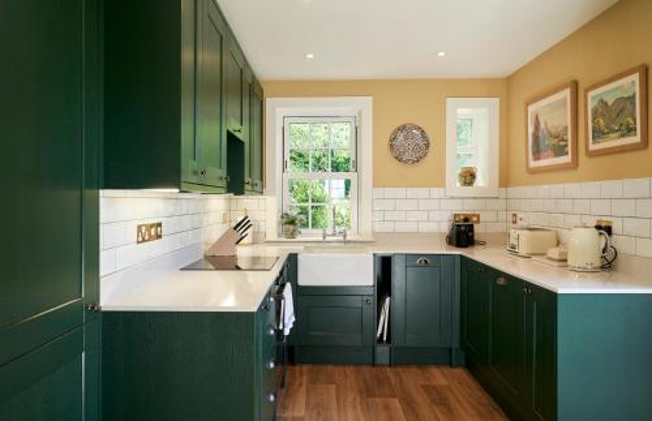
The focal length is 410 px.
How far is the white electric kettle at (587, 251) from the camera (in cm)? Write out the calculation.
Edges: (587, 227), (587, 271)
True size ≈ 25.2 cm
Apparent size = 271 − 227 = 44 px
Depth = focal length × true size / apparent size = 410 × 25.2 / 44 = 234.8 cm
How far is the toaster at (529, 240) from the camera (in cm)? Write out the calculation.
Edges: (507, 242), (557, 242)
True size ≈ 35.6 cm
Apparent size = 557 − 507 = 50 px
Depth = focal length × true size / apparent size = 410 × 35.6 / 50 = 291.9 cm
